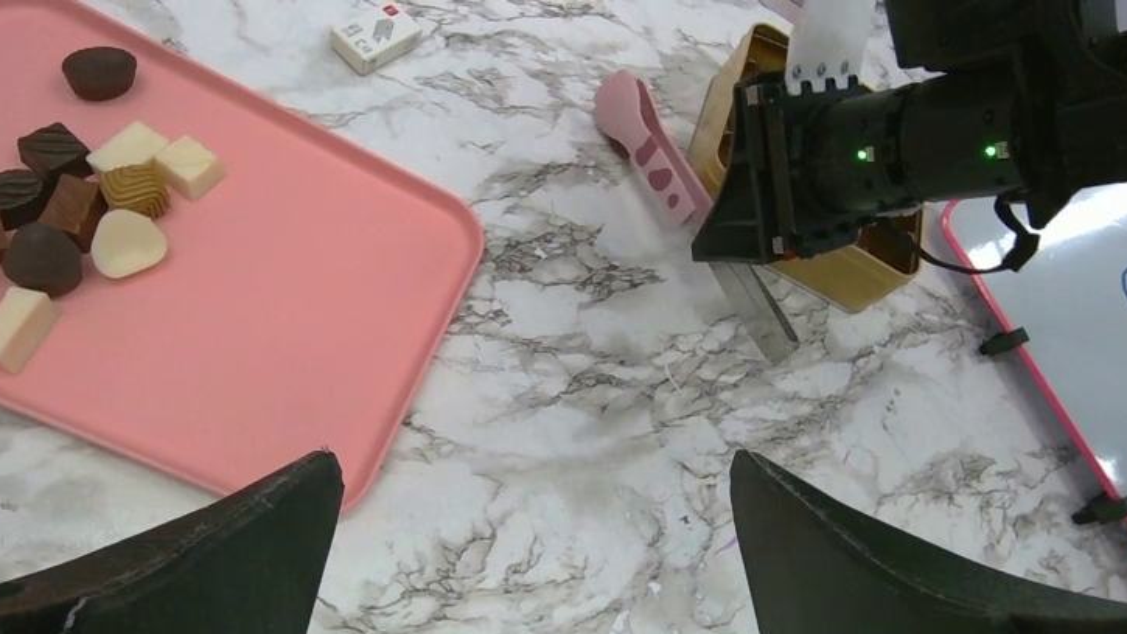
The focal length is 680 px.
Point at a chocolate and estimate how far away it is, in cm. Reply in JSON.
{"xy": [100, 69], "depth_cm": 36.6}
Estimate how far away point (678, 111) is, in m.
0.549
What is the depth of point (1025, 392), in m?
0.576
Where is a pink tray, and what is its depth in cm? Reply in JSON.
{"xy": [241, 358], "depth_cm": 35.2}
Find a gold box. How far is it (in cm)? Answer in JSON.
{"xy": [863, 271], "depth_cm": 49.0}
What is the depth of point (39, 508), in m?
0.299
